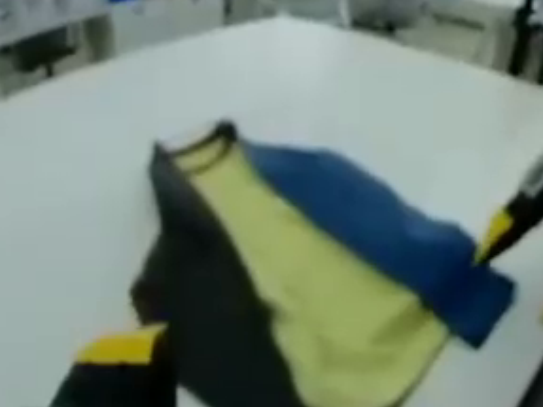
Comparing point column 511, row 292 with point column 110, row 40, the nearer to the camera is point column 511, row 292.
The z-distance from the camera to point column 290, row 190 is 476 mm.
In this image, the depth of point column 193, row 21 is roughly 2410 mm.
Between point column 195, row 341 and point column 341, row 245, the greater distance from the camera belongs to point column 341, row 245.
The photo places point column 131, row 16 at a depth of 2148 mm.
